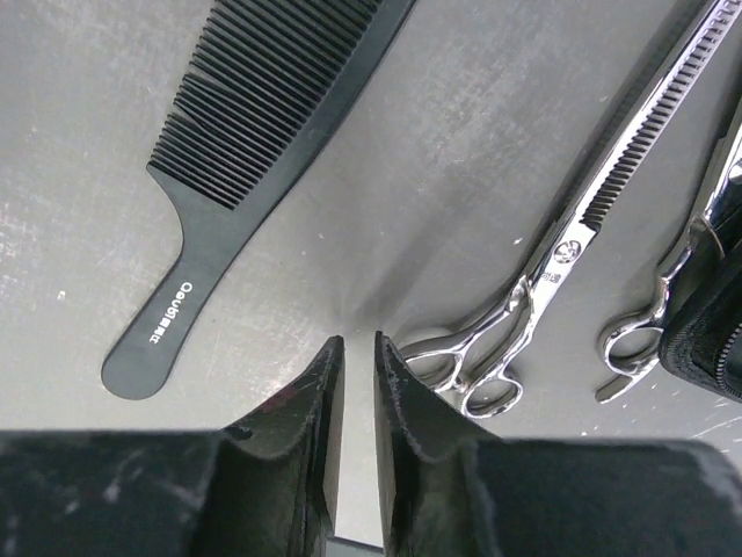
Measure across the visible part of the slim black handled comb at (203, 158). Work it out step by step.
Actual size ≈ 3.3 cm
Edge pixels: (162, 132), (275, 204)
Size in pixels = √((275 - 162)² + (204 - 132)²) = 134 px
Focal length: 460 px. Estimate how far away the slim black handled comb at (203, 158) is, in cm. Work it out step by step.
Depth = focal length · actual size / size in pixels = 460 · 3.3 / 134 = 11.3 cm
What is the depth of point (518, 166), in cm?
12.3
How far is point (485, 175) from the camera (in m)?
0.124
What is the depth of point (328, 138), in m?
0.116
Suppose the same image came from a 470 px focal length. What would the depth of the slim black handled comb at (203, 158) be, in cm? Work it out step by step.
Depth = focal length · actual size / size in pixels = 470 · 3.3 / 134 = 11.6 cm
